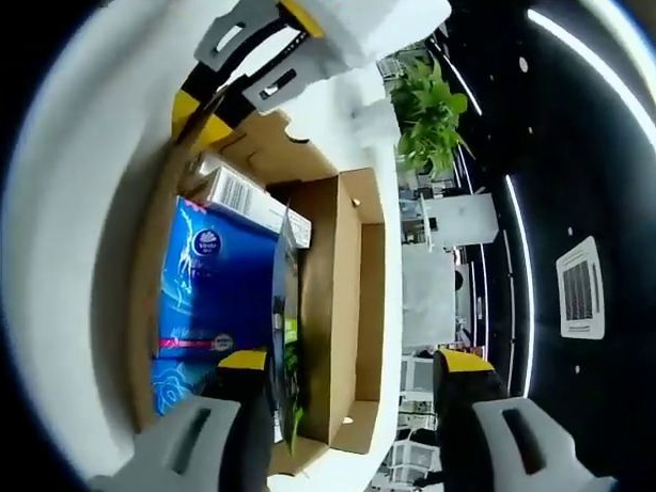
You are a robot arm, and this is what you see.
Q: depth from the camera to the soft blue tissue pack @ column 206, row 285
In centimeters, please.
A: 13 cm
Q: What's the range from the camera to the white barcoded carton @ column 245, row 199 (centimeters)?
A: 15 cm
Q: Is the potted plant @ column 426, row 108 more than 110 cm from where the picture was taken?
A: no
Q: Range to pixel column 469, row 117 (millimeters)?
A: 3568 mm
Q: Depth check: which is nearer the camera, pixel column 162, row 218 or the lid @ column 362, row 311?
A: pixel column 162, row 218
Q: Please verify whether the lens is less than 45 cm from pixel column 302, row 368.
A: yes
